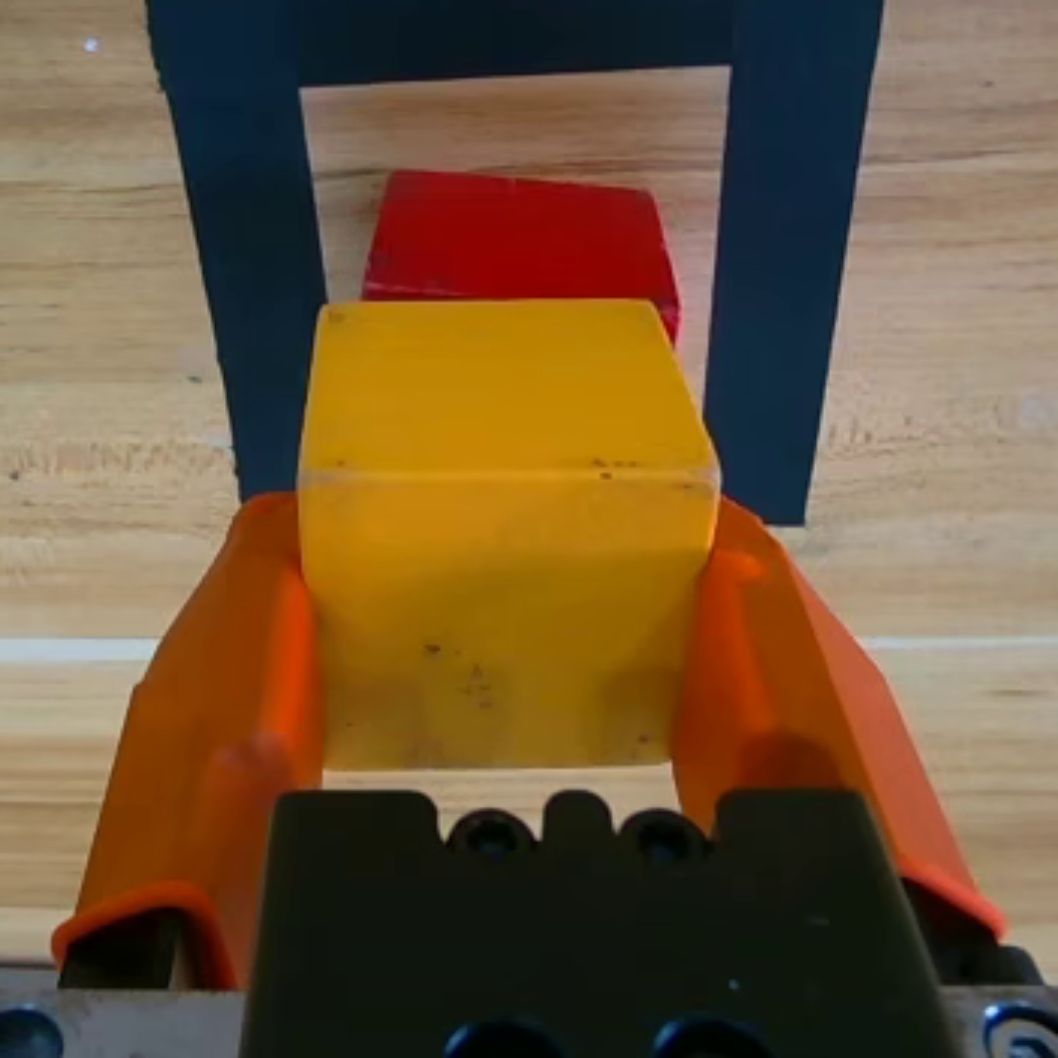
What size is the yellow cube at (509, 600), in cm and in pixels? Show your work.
Real size: about 5.3 cm
Endpoints: (509, 302), (509, 764)
Apparent size = 764 - 302 = 462 px
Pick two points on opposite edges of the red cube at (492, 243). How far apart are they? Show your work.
Real size: about 4.1 cm
Endpoints: (378, 227), (671, 268)
Apparent size = sqrt((671 - 378)^2 + (268 - 227)^2) = 296 px
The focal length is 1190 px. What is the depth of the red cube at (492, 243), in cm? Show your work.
Depth = focal length * real size / apparent size = 1190 * 4.1 / 296 = 16.5 cm
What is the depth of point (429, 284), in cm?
15.5
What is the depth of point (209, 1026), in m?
0.07
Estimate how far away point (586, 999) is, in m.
0.07
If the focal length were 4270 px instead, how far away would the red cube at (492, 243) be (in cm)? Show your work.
Depth = focal length * real size / apparent size = 4270 * 4.1 / 296 = 59.1 cm
